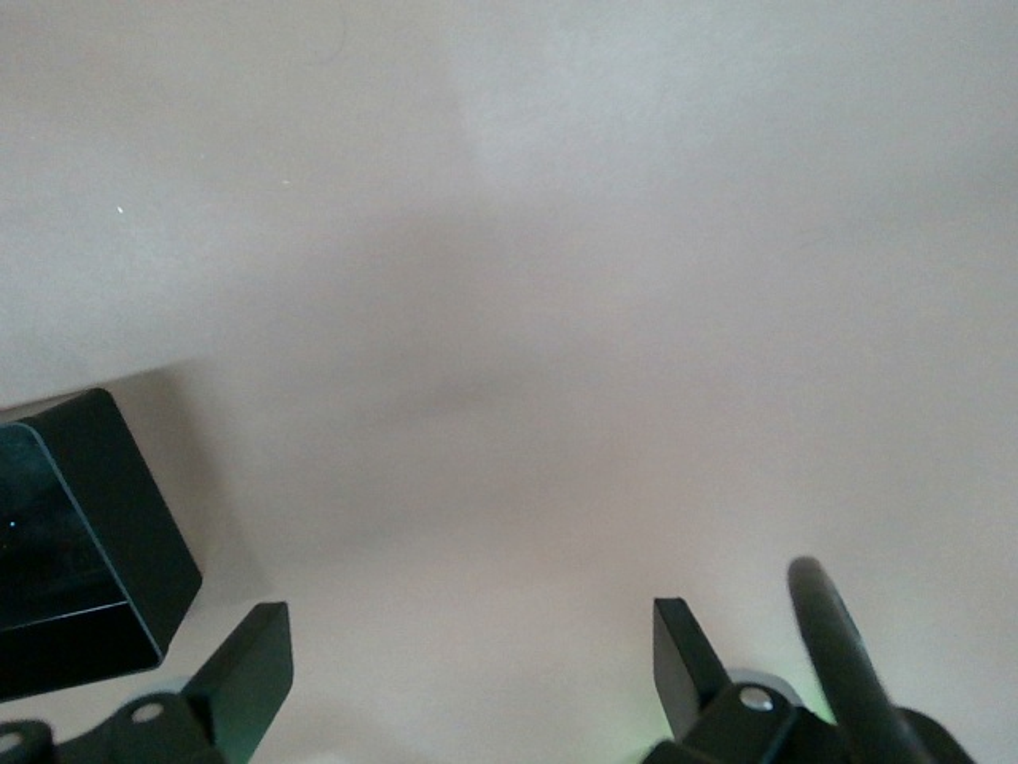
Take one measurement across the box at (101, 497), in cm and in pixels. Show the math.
True size ≈ 25.1 cm
Endpoints: (101, 390), (101, 678)
Size in pixels = 678 - 390 = 288 px
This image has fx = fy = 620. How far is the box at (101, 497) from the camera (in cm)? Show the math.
Depth = focal length × true size / size in pixels = 620 × 25.1 / 288 = 54.0 cm
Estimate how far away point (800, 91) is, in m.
0.469
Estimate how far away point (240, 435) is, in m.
0.566
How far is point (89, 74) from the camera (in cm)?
46.2
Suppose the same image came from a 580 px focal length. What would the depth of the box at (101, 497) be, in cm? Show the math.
Depth = focal length × true size / size in pixels = 580 × 25.1 / 288 = 50.5 cm
